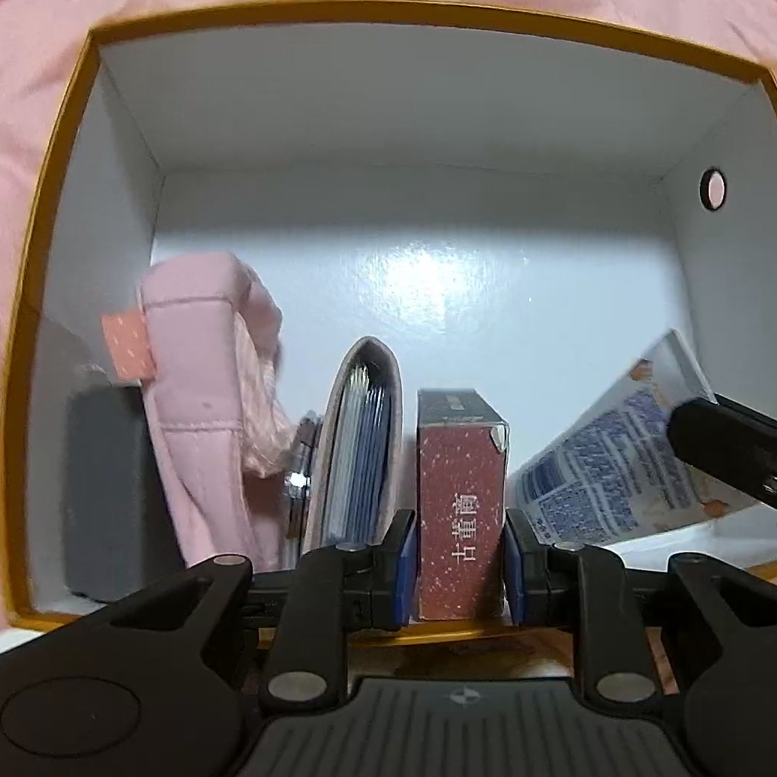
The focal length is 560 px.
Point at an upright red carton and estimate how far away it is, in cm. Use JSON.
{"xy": [461, 490], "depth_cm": 13.8}
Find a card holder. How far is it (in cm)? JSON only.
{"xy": [360, 453], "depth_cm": 16.1}
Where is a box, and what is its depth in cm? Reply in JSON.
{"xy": [431, 93], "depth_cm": 22.8}
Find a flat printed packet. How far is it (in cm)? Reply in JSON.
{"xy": [619, 468], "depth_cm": 18.1}
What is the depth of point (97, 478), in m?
0.16
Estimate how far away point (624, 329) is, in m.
0.29
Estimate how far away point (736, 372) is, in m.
0.26
